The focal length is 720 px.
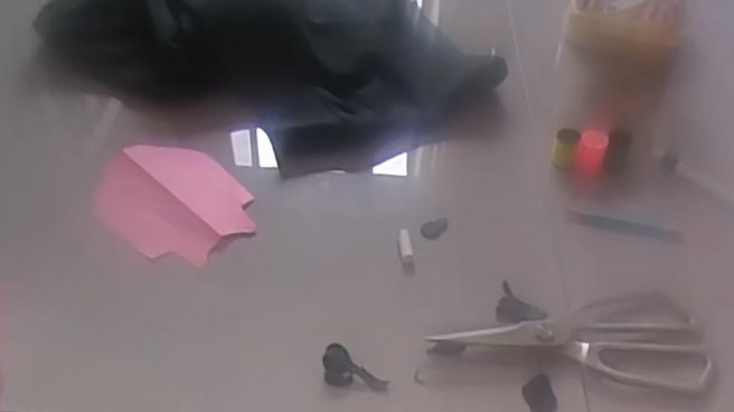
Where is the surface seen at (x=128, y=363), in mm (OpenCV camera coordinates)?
(-159, 104, 481)

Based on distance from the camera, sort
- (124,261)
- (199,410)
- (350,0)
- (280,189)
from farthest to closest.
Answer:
(350,0) → (280,189) → (124,261) → (199,410)

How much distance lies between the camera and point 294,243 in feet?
1.845

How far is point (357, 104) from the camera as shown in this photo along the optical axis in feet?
2.226

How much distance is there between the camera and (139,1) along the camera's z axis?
712 mm

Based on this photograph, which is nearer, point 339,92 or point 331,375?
point 331,375

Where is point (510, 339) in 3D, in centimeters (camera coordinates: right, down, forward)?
(9.8, 9.1, 49.5)

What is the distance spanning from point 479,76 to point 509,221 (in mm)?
180

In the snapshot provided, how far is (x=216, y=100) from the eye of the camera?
687 millimetres

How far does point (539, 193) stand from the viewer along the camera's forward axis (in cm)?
62.6

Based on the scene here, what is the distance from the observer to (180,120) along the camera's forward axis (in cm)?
68.1

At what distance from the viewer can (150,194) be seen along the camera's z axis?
0.586 m

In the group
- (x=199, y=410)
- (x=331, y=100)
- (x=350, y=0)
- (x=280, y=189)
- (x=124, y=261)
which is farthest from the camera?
(x=350, y=0)

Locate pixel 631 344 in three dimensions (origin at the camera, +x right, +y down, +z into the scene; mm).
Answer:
(184, 96, 505)

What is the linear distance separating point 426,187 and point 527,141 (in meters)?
0.127

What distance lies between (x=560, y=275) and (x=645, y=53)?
1.135 feet

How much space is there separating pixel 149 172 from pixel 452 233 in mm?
256

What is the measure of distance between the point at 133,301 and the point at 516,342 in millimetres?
272

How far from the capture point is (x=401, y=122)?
2.216 ft

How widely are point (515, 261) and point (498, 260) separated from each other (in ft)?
0.043

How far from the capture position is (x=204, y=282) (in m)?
0.536

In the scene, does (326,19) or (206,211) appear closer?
(206,211)

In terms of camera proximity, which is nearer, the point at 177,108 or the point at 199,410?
the point at 199,410
